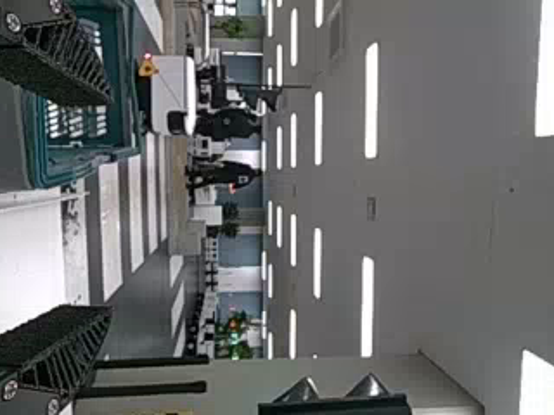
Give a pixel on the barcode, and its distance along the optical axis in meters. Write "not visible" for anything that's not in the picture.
not visible

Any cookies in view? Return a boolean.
false

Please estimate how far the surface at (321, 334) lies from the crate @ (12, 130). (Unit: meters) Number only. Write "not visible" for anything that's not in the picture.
6.82

